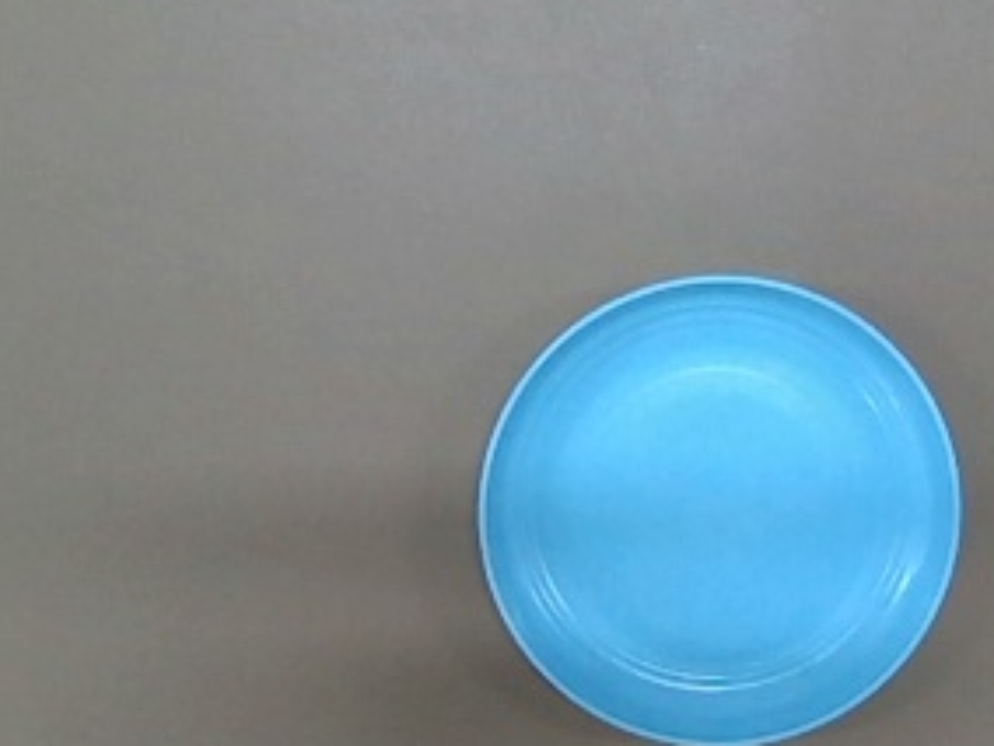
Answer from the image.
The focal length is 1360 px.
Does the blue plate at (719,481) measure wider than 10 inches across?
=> No
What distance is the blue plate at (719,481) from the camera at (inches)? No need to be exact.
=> I'd say 23 inches.
